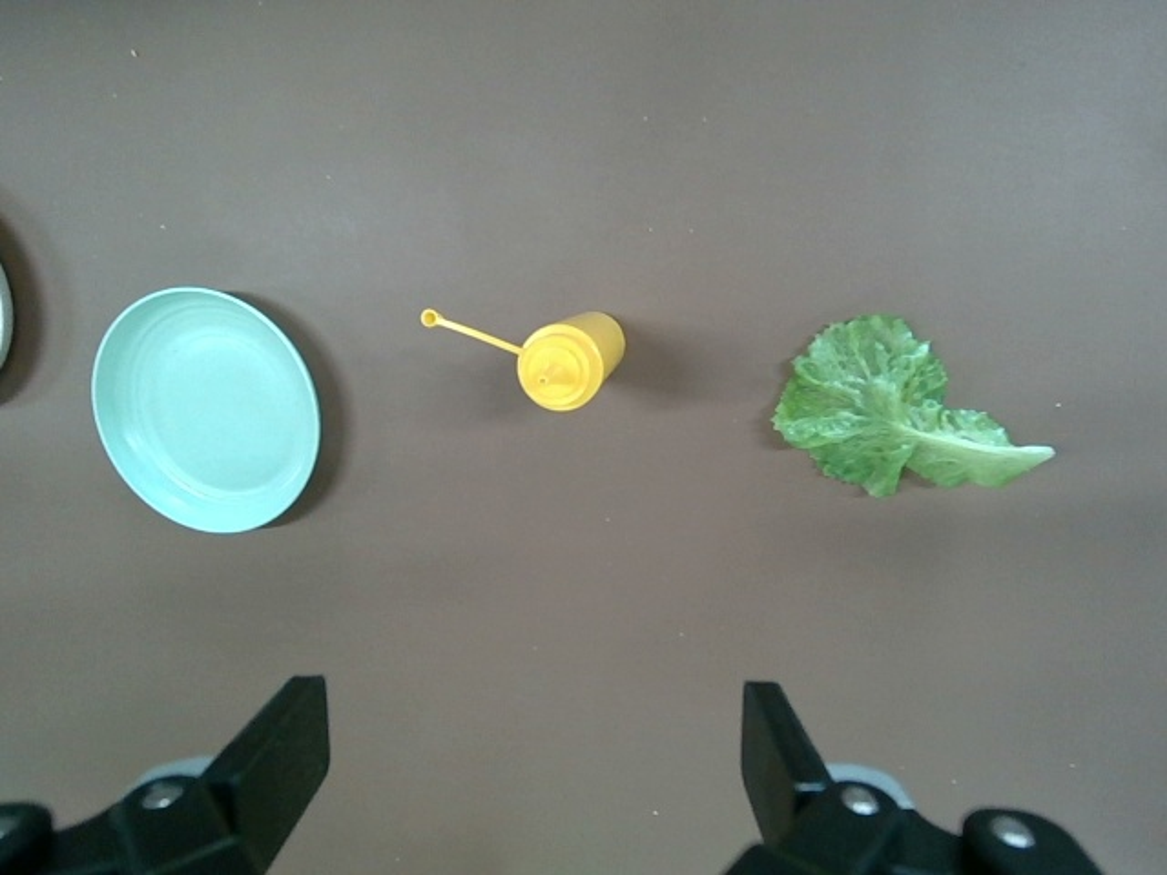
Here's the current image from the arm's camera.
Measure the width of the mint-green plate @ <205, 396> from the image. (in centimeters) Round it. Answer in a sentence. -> It measures about 20 cm.
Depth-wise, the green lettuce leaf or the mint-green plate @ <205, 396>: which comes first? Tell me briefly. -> the green lettuce leaf
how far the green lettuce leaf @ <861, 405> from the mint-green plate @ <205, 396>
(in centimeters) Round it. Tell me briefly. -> Close to 51 cm.
